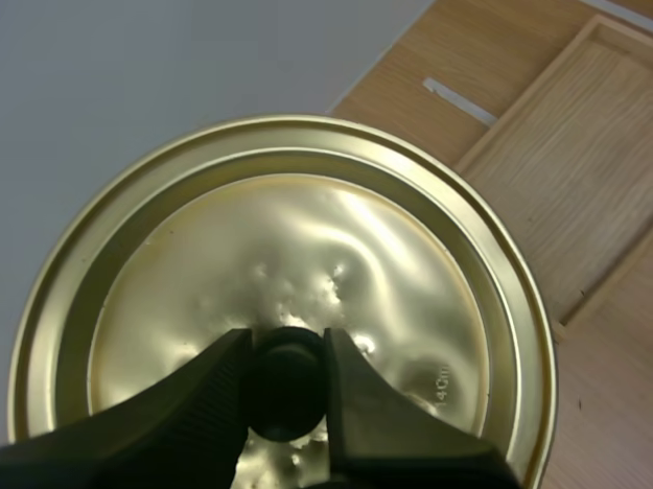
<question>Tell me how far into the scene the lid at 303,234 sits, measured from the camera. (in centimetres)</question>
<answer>14.5</answer>
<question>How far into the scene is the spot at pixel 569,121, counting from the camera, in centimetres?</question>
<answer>36.4</answer>
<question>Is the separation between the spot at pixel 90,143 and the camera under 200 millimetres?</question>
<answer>No</answer>
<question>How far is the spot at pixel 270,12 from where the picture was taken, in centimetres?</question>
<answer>29.3</answer>
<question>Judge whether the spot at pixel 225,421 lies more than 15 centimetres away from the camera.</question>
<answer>No</answer>
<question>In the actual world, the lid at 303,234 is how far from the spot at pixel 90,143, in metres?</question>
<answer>0.190</answer>
